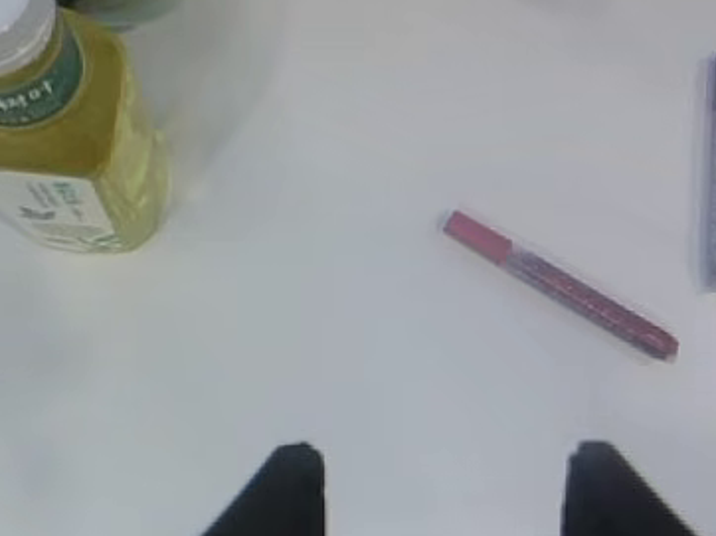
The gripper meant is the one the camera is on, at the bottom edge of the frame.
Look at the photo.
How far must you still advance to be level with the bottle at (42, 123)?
approximately 20.8 centimeters
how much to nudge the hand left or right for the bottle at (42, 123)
left: 12.8 centimeters
